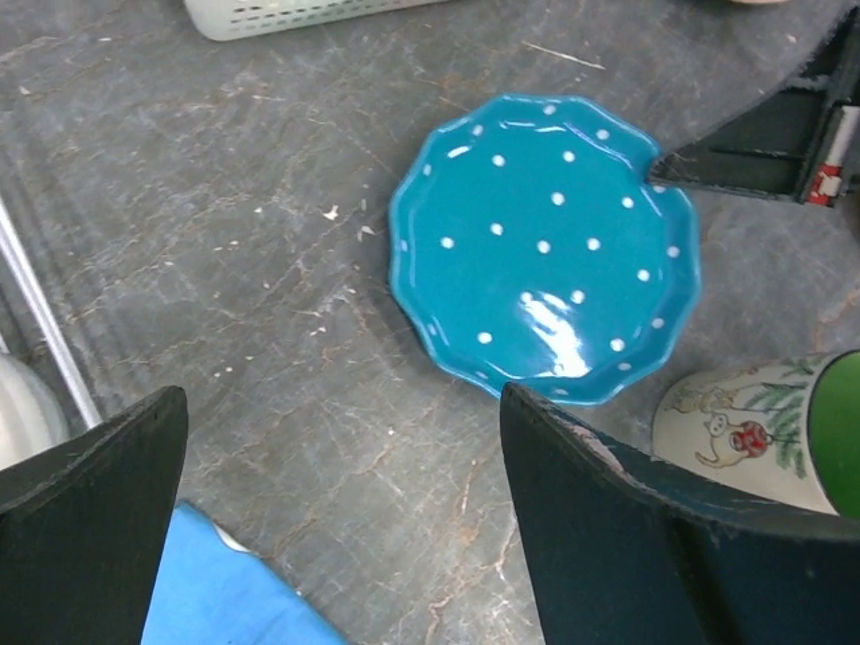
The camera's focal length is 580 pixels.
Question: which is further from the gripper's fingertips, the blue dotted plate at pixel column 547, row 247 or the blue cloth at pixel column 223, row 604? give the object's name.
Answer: the blue dotted plate

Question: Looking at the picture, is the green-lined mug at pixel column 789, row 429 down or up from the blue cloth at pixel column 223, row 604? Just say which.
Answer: up

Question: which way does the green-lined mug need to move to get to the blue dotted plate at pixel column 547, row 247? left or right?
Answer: left

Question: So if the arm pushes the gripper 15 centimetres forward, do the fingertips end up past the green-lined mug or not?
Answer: yep

